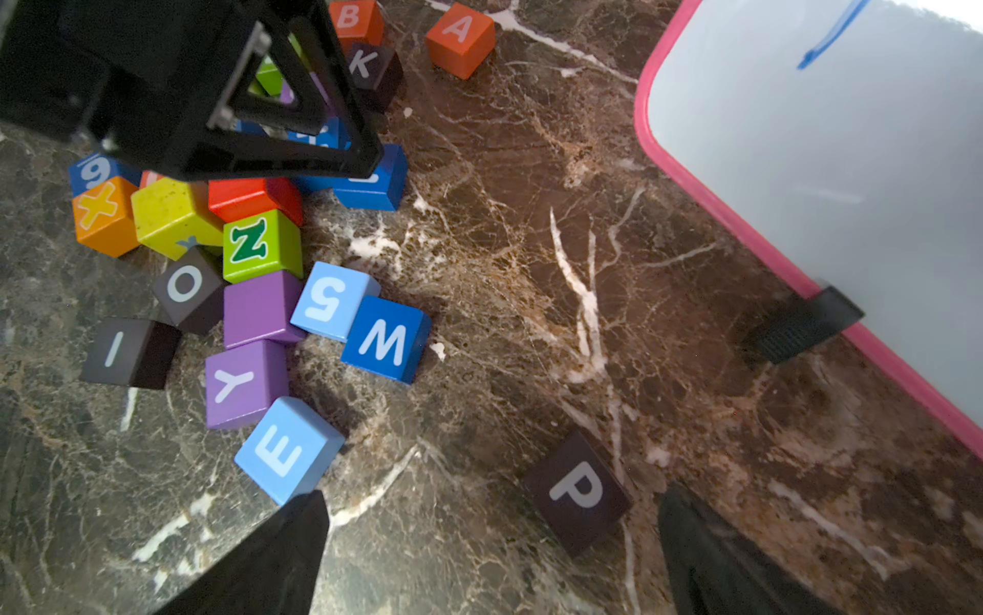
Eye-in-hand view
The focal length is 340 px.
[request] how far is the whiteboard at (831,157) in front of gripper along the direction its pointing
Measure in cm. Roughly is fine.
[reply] Around 6 centimetres
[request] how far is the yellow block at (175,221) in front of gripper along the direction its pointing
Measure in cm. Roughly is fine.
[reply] Around 10 centimetres
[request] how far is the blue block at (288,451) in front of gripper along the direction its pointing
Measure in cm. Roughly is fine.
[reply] Around 4 centimetres
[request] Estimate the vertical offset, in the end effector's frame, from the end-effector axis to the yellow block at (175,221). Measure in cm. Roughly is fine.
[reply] Up by 5 centimetres
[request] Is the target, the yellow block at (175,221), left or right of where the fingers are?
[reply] Left
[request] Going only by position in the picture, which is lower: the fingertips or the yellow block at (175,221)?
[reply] The fingertips
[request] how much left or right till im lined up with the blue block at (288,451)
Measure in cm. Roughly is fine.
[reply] Left by 8 centimetres
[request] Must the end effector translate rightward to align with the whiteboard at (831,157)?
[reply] Yep
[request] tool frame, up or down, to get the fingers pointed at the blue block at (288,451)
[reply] Down
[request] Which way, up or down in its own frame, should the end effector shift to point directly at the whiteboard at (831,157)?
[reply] Up
